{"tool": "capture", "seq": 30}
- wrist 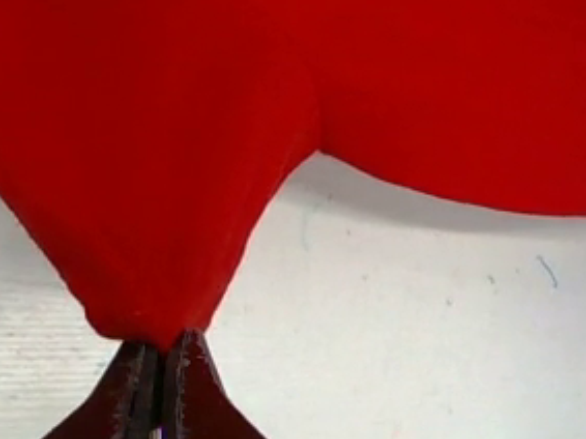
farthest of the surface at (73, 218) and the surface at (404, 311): the surface at (404, 311)
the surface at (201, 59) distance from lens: 0.311 meters
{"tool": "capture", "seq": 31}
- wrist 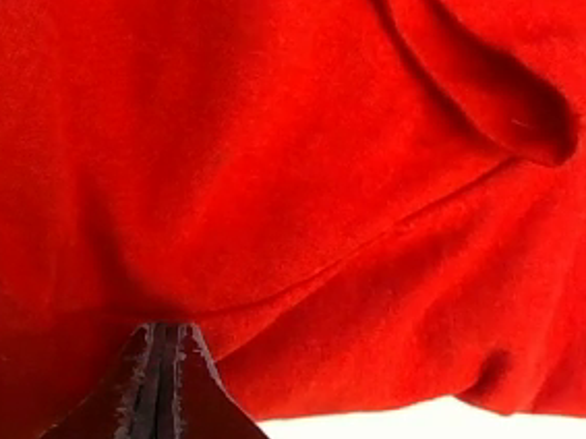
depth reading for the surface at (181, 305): 0.144 meters
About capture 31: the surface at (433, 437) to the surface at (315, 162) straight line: 0.083 meters
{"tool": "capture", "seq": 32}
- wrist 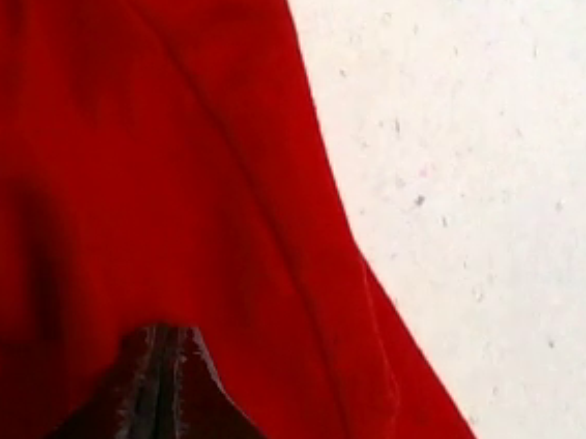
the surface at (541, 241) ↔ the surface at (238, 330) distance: 0.124 meters
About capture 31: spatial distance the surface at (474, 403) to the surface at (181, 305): 0.081 meters
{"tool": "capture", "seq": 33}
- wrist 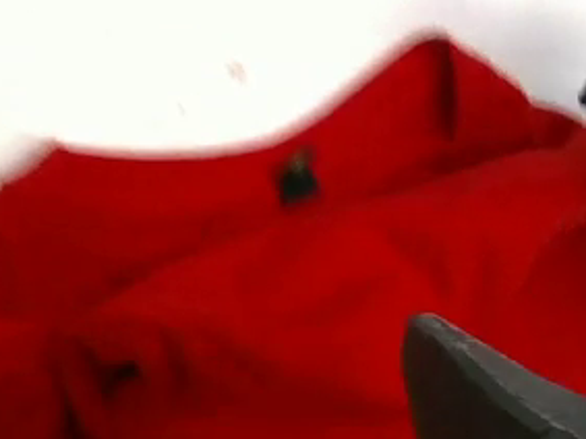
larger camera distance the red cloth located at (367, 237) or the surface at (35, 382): the red cloth located at (367, 237)
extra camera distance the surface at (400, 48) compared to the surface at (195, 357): 0.109 meters
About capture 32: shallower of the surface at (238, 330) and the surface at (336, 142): the surface at (238, 330)
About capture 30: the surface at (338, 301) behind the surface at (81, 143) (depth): 0.099 meters
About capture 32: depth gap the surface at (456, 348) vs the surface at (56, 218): 0.089 meters
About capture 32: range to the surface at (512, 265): 0.239 meters
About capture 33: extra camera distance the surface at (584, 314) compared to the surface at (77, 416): 0.111 meters
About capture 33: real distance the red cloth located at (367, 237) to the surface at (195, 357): 0.061 meters
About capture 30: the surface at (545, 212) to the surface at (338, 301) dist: 0.137 meters
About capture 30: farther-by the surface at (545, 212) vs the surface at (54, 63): 0.163 meters
